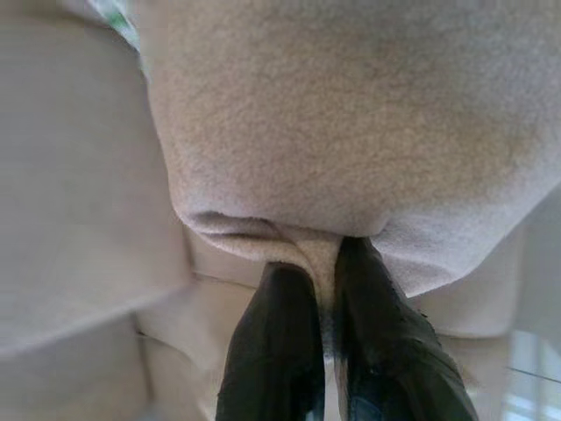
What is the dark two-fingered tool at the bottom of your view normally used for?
Gripping and holding things.
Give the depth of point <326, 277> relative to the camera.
2.8 inches.
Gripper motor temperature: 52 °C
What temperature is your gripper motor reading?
52 °C.
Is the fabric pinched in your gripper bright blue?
No, it's beige.
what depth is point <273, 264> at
2.8 inches.
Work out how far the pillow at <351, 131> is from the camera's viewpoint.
2.5 inches.
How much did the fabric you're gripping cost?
I can't tell its price from a photo.
